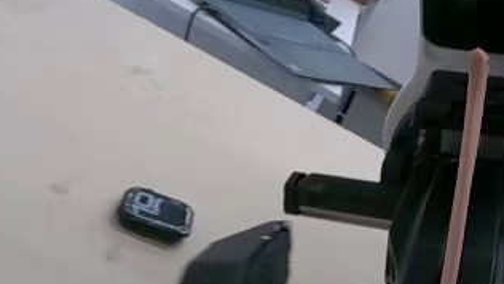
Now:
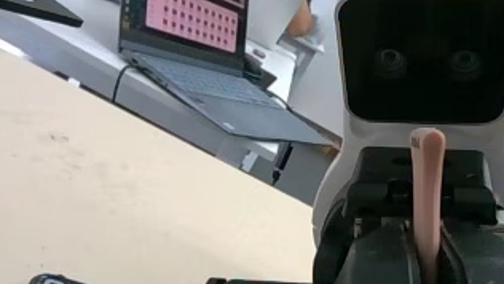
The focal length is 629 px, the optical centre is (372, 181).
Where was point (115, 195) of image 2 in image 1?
[193, 124]
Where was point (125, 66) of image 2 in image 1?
[196, 8]
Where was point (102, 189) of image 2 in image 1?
[182, 118]
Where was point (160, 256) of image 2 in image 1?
[235, 179]
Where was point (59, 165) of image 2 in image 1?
[143, 95]
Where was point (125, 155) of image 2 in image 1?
[201, 89]
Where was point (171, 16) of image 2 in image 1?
out of view
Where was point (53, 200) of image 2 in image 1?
[139, 125]
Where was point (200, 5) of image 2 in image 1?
out of view
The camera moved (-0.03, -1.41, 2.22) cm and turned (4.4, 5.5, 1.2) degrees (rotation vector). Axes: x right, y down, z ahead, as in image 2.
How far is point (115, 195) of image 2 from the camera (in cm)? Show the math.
Match in image 1: (193, 124)
Lens distortion: small
Corrected for the turn = (193, 124) rotated by (-4.4, -5.5, -1.2) degrees = (126, 176)
Parallax in y = 176 − 195 = -19 px
Pixels from centre = 176 − 181 = -5 px
Depth = (focal length × move down − pixels from centre × move ahead) / parallax = (629 × (-1.41) − (-5) × 2.22) / (-19) = (-886.89 − (-11.1)) / (-19) = -875.79 / (-19) = 46.1 cm
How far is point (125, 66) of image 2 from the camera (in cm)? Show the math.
Match in image 1: (196, 8)
Lens distortion: small
Corrected for the turn = (196, 8) rotated by (-4.4, -5.5, -1.2) degrees = (130, 59)
Parallax in y = 59 − 66 = -7 px, too small to triangulate
Depth ≈ 89.3 cm
